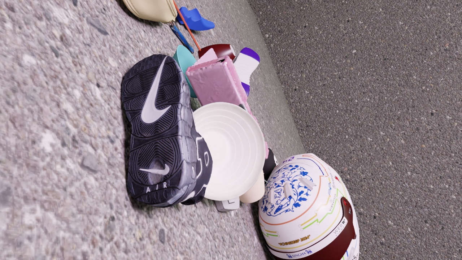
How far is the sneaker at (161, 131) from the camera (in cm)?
50.7
